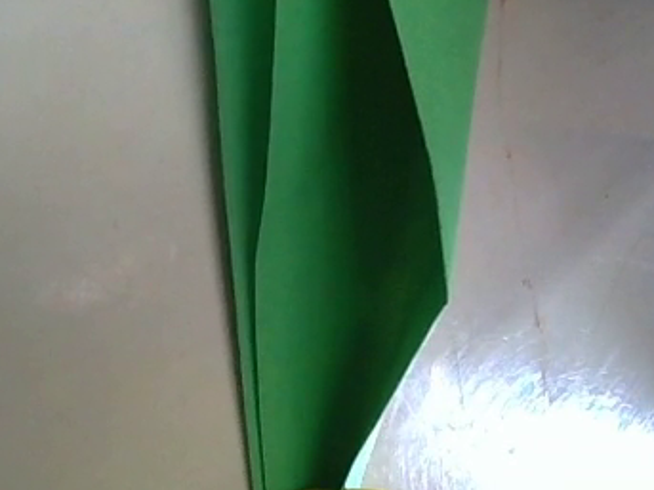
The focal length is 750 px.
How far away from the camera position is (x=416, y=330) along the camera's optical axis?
9.7 centimetres

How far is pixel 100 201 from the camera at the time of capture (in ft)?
0.205

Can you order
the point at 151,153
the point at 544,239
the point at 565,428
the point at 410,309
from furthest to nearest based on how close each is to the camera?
the point at 565,428 > the point at 544,239 > the point at 410,309 > the point at 151,153

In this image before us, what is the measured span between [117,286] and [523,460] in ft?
0.335

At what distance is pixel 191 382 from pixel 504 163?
6.0 cm

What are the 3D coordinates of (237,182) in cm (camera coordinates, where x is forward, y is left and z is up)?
(7.1, 0.9, 0.6)

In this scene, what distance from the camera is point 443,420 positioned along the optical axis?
0.116m

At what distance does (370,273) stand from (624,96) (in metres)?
0.077

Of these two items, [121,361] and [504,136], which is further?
[504,136]

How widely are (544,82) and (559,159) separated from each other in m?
0.015

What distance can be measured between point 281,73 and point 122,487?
0.042m

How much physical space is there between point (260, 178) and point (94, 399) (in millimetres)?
26

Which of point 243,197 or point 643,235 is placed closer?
point 243,197

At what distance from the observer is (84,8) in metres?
0.058

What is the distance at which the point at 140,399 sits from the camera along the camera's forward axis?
0.231ft

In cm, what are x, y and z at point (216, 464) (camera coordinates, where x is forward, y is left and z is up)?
(8.0, 1.2, -2.4)

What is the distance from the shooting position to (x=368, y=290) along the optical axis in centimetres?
9.0

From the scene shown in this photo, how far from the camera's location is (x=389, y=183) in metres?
0.088

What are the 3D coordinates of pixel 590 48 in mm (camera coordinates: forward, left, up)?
(124, -43, 32)

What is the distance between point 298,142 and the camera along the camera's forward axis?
0.247 feet

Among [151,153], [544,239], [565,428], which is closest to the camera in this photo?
[151,153]

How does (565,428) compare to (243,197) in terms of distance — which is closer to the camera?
(243,197)

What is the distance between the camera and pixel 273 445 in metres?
0.084
